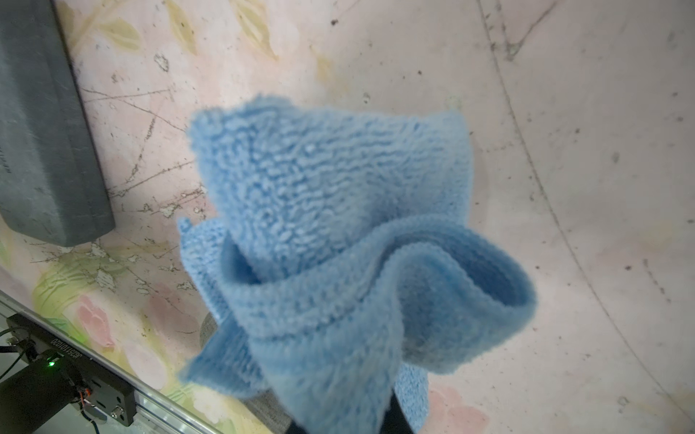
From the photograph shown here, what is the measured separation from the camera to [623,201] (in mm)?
94

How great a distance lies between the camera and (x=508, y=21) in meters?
0.09

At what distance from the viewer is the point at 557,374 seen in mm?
125

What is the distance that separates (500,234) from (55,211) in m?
0.26

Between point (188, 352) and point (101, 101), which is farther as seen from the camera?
point (188, 352)

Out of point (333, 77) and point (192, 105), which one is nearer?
point (333, 77)

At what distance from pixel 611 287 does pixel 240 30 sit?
20.0cm

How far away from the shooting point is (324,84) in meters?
0.11

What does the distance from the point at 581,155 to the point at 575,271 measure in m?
0.05

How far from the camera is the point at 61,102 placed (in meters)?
0.15

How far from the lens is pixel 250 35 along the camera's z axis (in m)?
0.12

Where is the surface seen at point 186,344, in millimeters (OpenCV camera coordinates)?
(-144, 112, 224)

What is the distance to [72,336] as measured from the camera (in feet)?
0.96

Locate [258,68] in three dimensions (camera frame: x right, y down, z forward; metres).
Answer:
(-0.042, -0.067, 0.120)

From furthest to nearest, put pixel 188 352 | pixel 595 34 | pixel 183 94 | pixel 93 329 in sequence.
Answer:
pixel 93 329, pixel 188 352, pixel 183 94, pixel 595 34

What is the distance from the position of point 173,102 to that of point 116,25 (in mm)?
48

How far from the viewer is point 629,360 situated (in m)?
0.11
